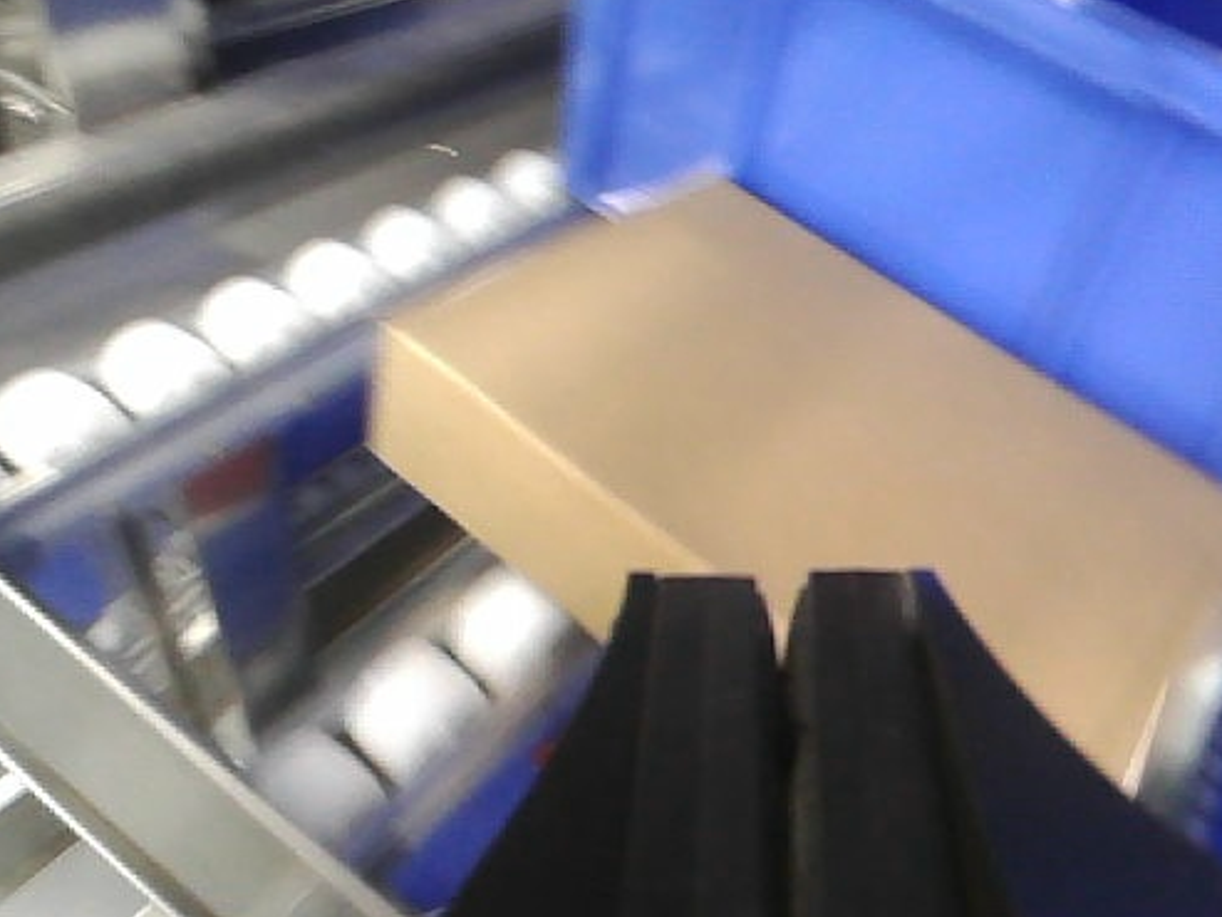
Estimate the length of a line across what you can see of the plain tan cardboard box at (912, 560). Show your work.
Physical size ≈ 22.5 cm
Edge pixels: (464, 285), (1155, 710)
Size in the image = √((1155 − 464)² + (710 − 285)²) = 811 px
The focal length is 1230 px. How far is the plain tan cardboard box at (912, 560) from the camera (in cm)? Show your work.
Depth = focal length × physical size ÷ size in the image = 1230 × 22.5 ÷ 811 = 34.1 cm
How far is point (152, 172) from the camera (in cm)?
49.5
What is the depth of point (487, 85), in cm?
56.7
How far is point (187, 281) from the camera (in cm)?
49.9
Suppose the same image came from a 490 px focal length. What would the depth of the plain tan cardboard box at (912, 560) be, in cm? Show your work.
Depth = focal length × physical size ÷ size in the image = 490 × 22.5 ÷ 811 = 13.6 cm
